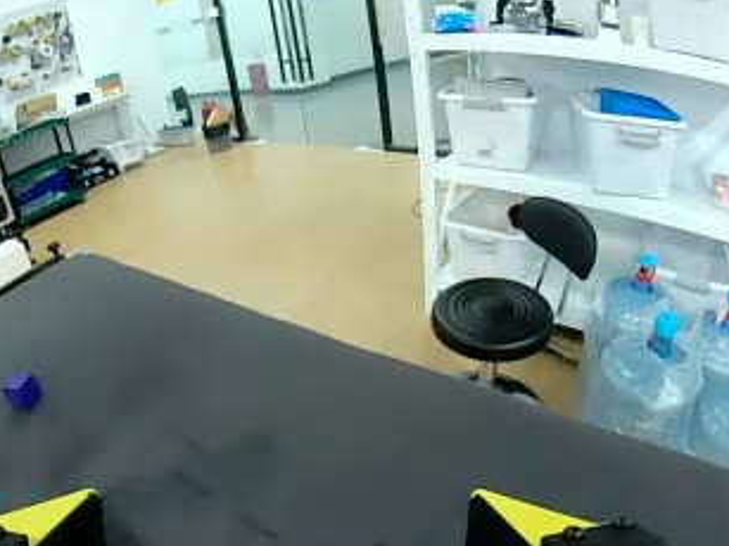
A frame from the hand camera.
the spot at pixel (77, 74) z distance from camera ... 11.7 feet
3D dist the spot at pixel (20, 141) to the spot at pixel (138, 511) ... 13.0 feet
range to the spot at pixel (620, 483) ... 1.1 feet
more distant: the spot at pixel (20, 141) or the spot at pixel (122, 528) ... The spot at pixel (20, 141)
